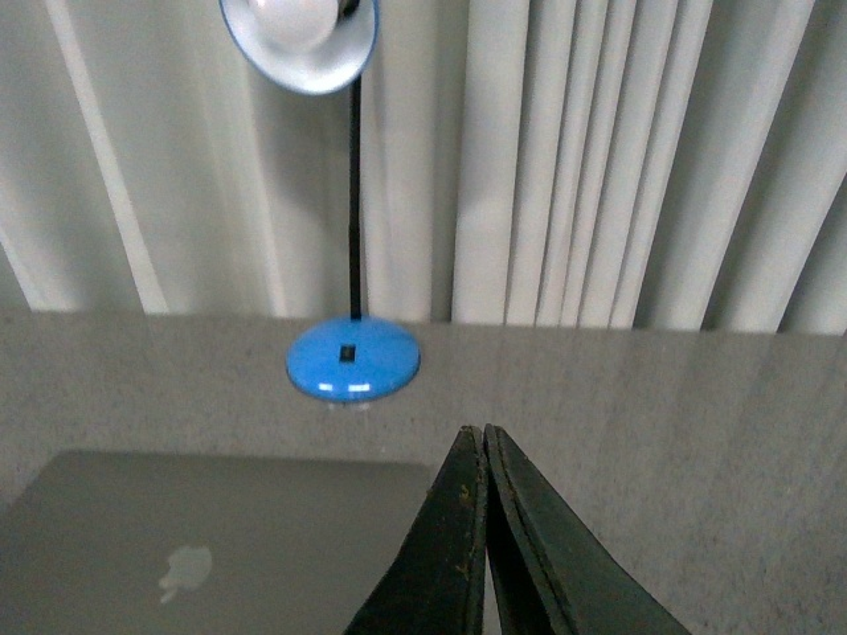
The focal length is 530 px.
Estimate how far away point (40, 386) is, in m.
0.529
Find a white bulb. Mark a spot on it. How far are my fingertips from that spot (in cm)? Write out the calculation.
Where the fingertips would meet: pixel (465, 442), depth ≈ 10.0 cm
White bulb: pixel (298, 25), depth ≈ 35.8 cm
Forward = object depth − fingertip depth = 35.8 − 10.0 = 25.8 cm
Right of the fingertips ≈ -9.4 cm
Down from the fingertips ≈ -22.7 cm
Total distance = √(forward² + right² + down²) = √(25.8² + (-9.4)² + (-22.7)²) = 35.6 cm
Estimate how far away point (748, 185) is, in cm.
52.5
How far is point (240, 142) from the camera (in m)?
0.547
